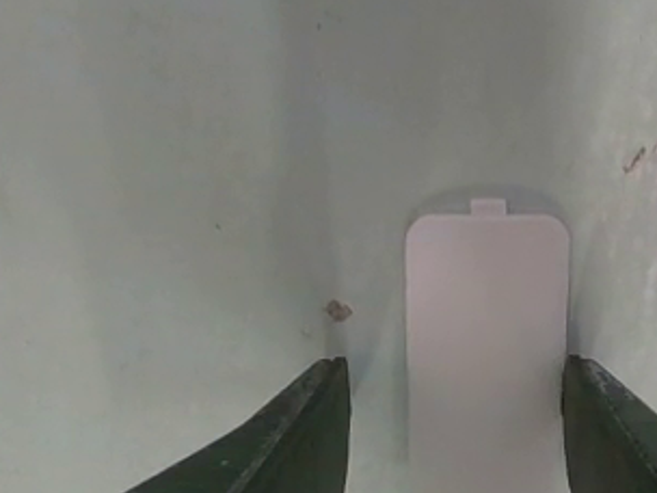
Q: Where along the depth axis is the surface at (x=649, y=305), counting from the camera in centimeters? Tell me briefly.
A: Depth: 14.2 cm.
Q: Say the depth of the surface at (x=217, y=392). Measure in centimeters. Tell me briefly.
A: Depth: 15.8 cm.
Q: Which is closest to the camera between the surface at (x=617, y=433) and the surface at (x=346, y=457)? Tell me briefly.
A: The surface at (x=617, y=433) is nearer the lens.
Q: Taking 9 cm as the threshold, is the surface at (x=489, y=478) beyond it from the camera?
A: yes
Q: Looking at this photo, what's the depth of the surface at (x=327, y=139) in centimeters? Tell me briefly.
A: About 14.0 cm.
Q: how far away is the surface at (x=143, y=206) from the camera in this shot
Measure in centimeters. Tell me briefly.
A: That's 14.8 cm.
